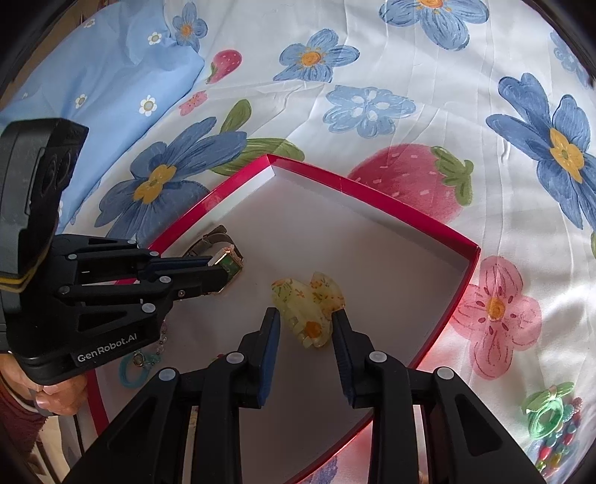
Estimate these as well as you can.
I'm wondering how far the spot at (278, 314) is from the spot at (243, 307). Report lengths in m. Number only. 0.047
I'm wondering how far the yellow hair clip at (307, 309) is from the spot at (254, 164). Report lengths in m. Number only. 0.165
I'm wondering how far the spot at (370, 89) is from the spot at (122, 217). Report lengths in m. Number only. 0.388
I'm wondering how far the spot at (481, 181) is from the spot at (234, 335). Report lengths in m. Number only. 0.236
Is the spot at (234, 335) farther from the camera than the spot at (370, 89), or is it the other way around? spot at (370, 89)
Please identify which of the spot at (243, 307) and the yellow hair clip at (307, 309) is nearest the camera. yellow hair clip at (307, 309)
Work out how far the spot at (122, 217) is from the camera's viewpoint. Report lengths in m. Number only. 0.255
camera to the spot at (481, 181) distance pls
Report lengths in m. Number only. 0.149
